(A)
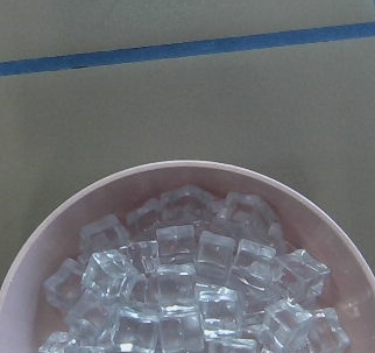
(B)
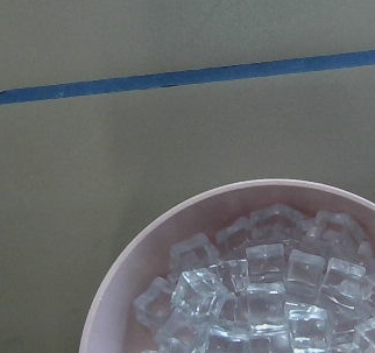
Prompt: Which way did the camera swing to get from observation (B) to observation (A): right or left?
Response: right

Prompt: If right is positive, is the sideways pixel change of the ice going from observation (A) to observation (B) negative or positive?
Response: positive

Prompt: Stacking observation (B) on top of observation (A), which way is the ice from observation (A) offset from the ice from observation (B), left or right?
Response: left

